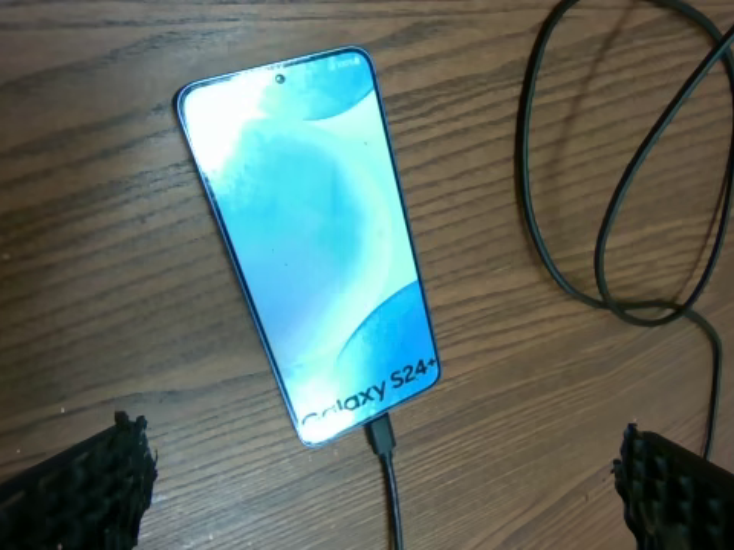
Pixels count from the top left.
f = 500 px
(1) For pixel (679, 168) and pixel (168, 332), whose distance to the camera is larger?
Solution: pixel (679, 168)
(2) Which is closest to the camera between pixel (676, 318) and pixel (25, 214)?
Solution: pixel (25, 214)
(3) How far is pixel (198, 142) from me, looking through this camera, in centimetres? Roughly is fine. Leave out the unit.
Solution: 18
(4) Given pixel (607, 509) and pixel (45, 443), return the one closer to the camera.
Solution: pixel (45, 443)
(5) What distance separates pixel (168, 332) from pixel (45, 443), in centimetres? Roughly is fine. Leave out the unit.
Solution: 6
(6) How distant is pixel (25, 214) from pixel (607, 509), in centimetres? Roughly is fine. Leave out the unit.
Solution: 40
